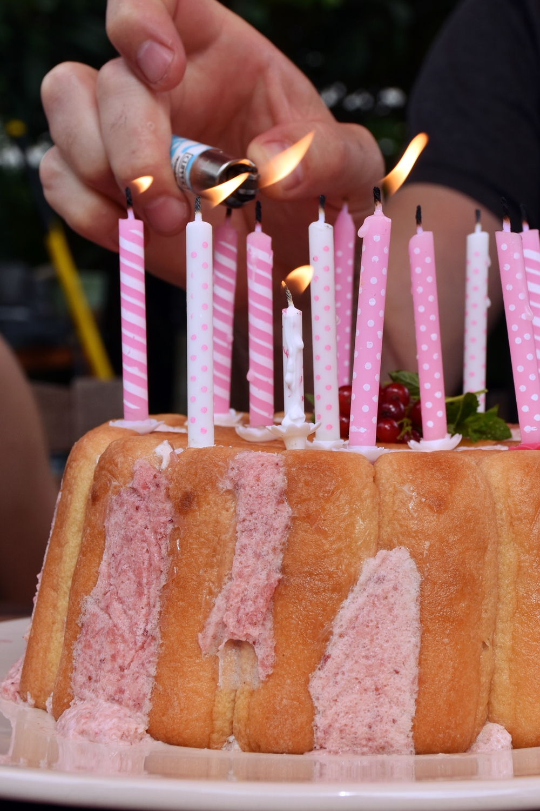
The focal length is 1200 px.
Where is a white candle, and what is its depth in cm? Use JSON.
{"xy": [200, 331], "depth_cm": 32.2}
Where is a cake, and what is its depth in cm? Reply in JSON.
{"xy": [291, 596], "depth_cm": 29.7}
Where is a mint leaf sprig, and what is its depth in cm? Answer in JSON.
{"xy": [461, 411], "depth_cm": 36.7}
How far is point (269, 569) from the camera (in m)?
0.299
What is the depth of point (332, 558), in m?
0.296
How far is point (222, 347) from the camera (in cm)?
39.5
